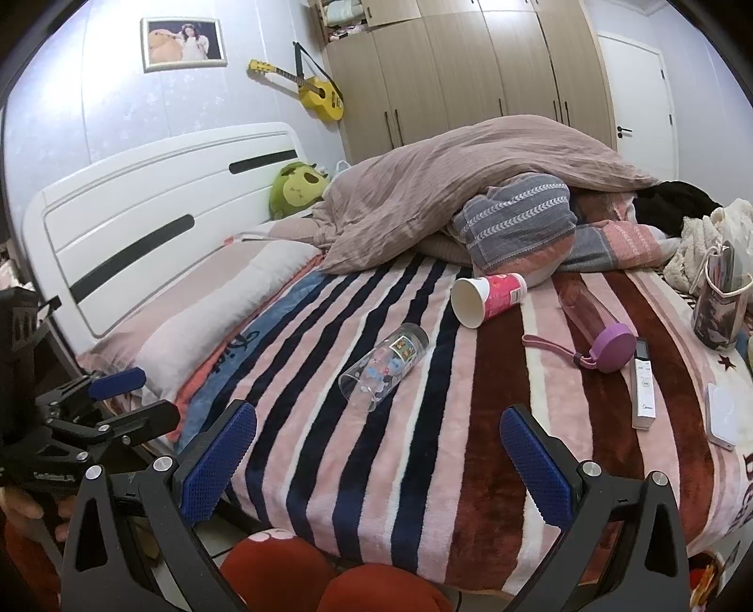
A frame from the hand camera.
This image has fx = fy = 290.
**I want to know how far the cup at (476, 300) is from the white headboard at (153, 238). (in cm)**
95.1 cm

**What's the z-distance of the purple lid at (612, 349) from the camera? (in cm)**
28.1 cm

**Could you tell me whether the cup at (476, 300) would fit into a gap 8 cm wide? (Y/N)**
Y

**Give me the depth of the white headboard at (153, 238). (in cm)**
70.9 cm

